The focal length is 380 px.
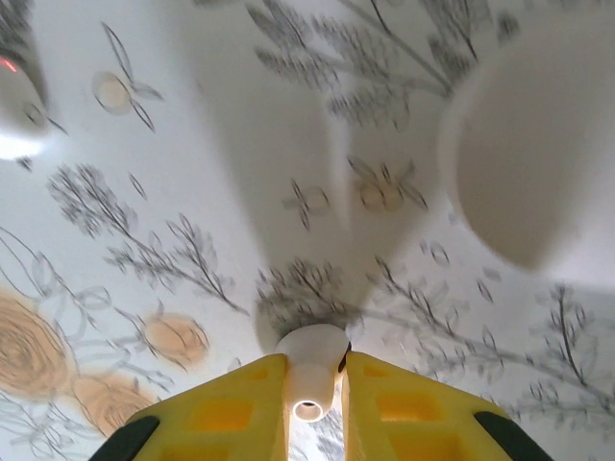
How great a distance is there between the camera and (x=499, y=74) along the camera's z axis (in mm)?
72

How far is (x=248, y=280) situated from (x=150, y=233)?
2.8 centimetres

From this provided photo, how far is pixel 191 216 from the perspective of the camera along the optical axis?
0.301 ft

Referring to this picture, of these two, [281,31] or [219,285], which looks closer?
[281,31]

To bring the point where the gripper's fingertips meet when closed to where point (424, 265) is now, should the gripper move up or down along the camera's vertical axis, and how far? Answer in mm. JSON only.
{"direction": "up", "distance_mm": 27}

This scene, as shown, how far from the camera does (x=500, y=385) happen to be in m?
0.095

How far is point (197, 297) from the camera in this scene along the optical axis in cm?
10.0

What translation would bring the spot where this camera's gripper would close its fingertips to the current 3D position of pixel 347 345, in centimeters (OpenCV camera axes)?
(0.8, -0.7, 0.1)

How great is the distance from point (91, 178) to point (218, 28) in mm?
48

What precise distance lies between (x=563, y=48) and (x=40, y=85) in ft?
0.365

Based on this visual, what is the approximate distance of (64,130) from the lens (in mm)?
89

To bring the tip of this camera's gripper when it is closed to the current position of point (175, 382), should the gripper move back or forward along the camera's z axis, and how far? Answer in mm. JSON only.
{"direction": "forward", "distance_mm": 18}

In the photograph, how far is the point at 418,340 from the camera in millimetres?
94

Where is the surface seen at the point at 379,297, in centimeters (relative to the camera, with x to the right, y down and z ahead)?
(1.7, 1.6, 9.1)

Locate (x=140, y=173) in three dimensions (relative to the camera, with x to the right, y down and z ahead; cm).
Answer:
(-4.1, -1.4, 9.0)

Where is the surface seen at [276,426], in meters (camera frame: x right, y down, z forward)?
(-0.006, 0.032, 0.061)

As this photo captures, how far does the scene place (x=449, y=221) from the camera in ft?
0.271

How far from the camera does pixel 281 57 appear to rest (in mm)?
77

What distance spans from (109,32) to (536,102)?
9.0 cm

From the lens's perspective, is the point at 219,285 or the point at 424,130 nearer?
the point at 424,130

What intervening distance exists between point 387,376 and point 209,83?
0.072m

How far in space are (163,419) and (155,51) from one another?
0.239ft

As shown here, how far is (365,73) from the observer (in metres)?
0.075

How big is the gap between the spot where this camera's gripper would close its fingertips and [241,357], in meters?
0.023
